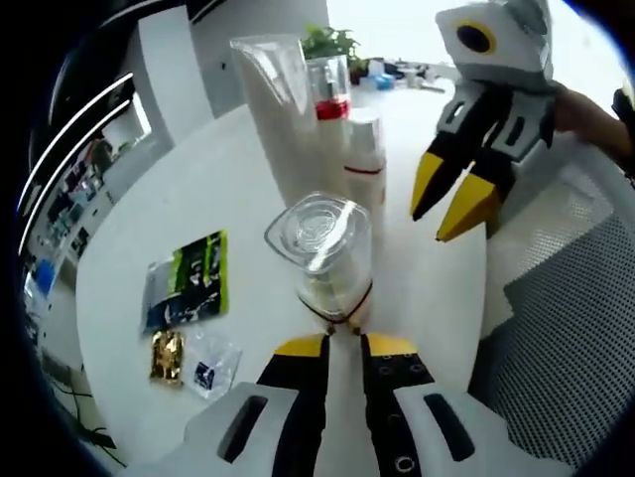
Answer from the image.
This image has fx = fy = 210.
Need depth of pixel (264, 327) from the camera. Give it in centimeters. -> 16.4 centimeters
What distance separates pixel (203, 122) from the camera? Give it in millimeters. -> 1913 millimeters
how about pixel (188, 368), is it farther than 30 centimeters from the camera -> No
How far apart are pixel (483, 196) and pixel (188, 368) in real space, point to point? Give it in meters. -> 0.272 meters
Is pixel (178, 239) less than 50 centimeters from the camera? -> Yes
